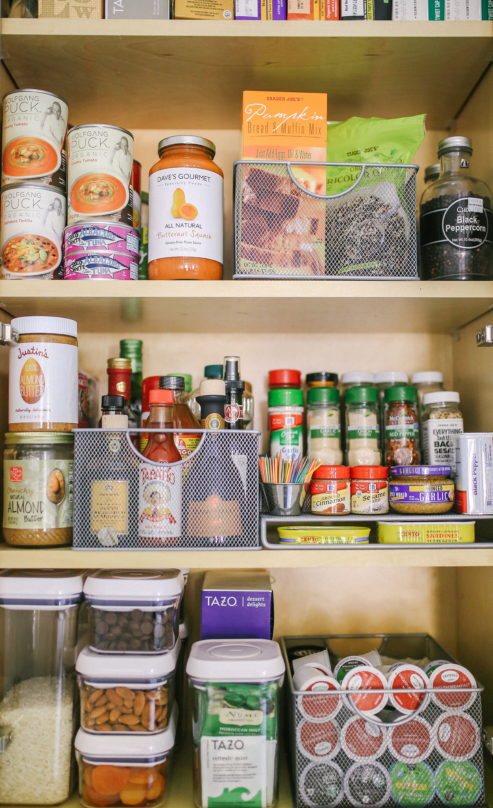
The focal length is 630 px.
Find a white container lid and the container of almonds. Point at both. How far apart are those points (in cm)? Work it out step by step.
White container lid: pixel (127, 666), depth: about 68.8 cm
Container of almonds: pixel (126, 691), depth: about 68.9 cm
Difference in the image plane: about 2.8 cm
Depth difference = 68.9 - 68.8 = 0.1 cm
Straight-line distance = sqrt(difference in the image plane^2 + depth difference^2) = sqrt(2.8^2 + 0.1^2) = 2.8 cm
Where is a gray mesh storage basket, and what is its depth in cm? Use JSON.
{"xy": [166, 492], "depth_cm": 69.6}
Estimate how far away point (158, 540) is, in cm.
70.4
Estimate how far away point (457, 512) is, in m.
0.750
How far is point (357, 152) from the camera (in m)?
0.791
